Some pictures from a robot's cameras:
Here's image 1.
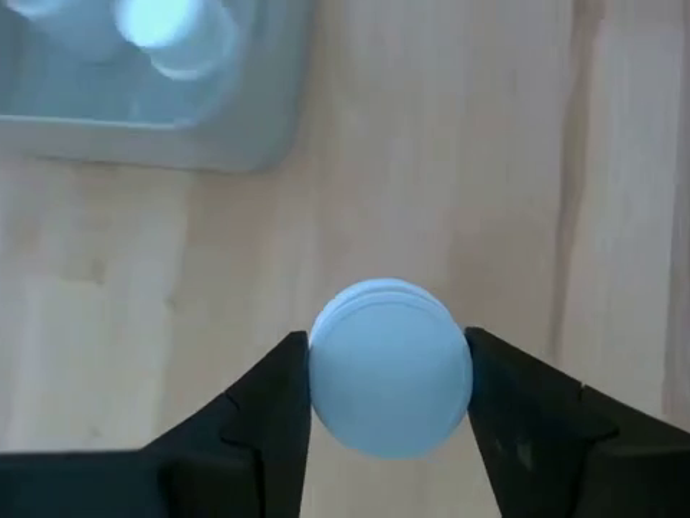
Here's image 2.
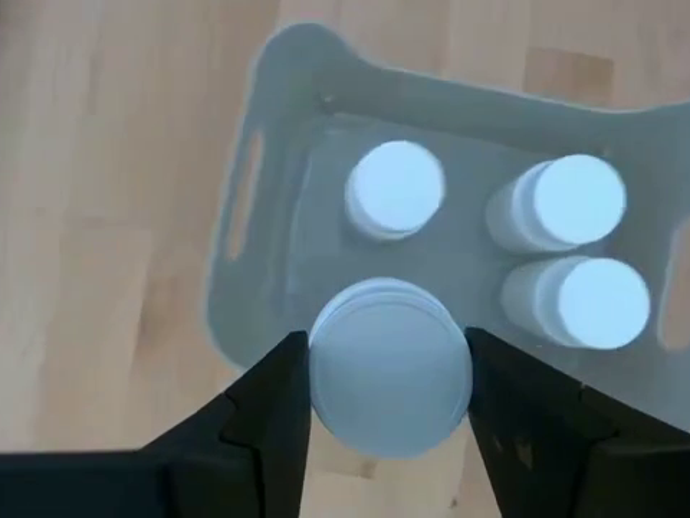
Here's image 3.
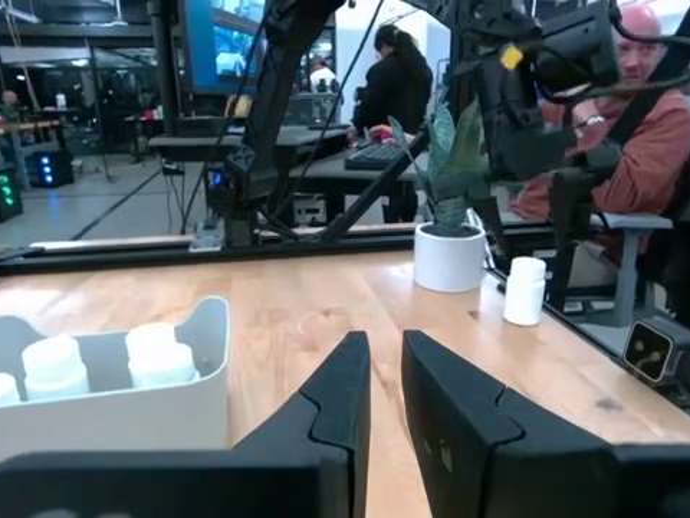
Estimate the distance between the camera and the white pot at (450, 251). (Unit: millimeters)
613 millimeters
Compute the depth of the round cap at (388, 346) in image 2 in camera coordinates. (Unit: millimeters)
104 millimeters
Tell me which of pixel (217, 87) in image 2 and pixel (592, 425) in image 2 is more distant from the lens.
Pixel (217, 87) in image 2
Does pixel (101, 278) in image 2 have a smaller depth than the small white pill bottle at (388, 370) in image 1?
No
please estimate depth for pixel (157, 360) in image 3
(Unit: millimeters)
308 millimeters
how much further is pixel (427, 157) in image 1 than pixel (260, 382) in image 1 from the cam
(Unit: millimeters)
153 millimeters
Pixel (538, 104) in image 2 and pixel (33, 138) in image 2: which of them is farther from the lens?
Pixel (33, 138) in image 2
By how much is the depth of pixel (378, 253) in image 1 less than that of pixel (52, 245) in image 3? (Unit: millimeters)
555 millimeters
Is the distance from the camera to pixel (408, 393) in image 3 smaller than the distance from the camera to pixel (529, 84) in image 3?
Yes
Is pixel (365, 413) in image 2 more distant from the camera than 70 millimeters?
Yes
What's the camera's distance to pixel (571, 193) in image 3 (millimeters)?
483 millimeters
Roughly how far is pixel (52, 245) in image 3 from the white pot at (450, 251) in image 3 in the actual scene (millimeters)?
663 millimeters
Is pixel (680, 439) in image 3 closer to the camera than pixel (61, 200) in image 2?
No
